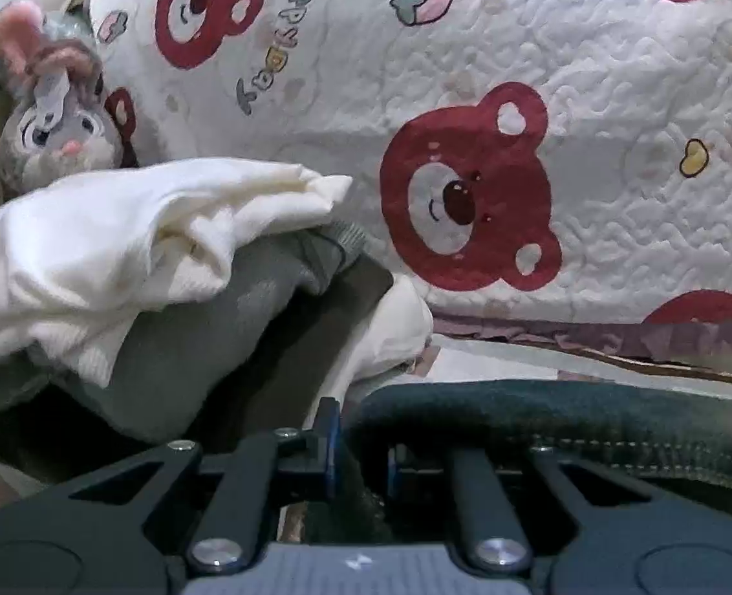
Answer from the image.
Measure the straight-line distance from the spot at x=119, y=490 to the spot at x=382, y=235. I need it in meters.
Approx. 0.541 m.
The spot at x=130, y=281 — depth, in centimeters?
Approx. 18.5 cm.
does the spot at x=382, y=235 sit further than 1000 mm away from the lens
No.
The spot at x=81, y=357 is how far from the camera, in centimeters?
Approx. 18.4 cm.
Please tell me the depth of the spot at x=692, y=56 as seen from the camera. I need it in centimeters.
Approx. 36.5 cm.
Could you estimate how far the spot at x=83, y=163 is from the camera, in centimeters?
Approx. 54.8 cm.
